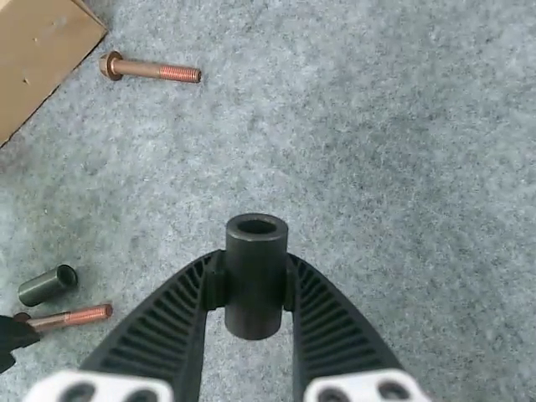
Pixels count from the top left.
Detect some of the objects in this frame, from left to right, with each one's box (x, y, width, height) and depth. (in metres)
brown cardboard box: [0, 0, 106, 146], 0.261 m
copper bolt: [26, 304, 87, 28], 0.247 m
copper bolt: [99, 51, 103, 32], 0.272 m

